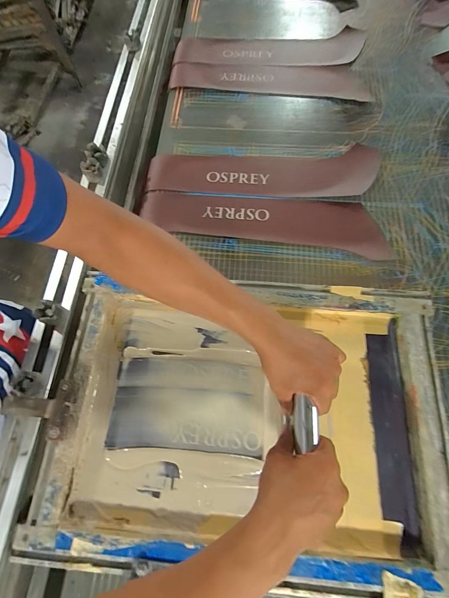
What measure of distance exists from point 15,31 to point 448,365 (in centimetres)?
241.2

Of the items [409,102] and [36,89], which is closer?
[409,102]

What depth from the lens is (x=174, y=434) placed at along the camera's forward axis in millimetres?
411

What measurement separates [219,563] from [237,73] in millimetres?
898

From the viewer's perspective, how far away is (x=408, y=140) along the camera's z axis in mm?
623

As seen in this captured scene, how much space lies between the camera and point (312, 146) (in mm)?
618

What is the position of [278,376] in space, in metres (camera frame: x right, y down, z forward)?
(0.061, 0.087, 0.318)

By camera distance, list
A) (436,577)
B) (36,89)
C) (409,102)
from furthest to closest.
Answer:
(36,89) > (409,102) > (436,577)

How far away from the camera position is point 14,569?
0.361m

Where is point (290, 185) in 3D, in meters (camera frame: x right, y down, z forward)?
(0.132, -0.228, 0.565)

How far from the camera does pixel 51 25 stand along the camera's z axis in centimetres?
151.8

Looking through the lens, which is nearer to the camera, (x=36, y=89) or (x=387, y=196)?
(x=387, y=196)

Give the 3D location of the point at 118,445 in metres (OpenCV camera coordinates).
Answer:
(-0.153, 0.212, 0.408)

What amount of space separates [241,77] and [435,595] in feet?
3.208

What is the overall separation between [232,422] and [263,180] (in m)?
0.455

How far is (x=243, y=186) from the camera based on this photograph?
572 mm

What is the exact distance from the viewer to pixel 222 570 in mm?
216

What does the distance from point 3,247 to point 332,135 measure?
1384 mm

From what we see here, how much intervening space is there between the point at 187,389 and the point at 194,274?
21.9cm

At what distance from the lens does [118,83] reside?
69.1 cm

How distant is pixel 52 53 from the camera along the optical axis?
1.615m

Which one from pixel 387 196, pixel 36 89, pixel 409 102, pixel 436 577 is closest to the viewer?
pixel 436 577
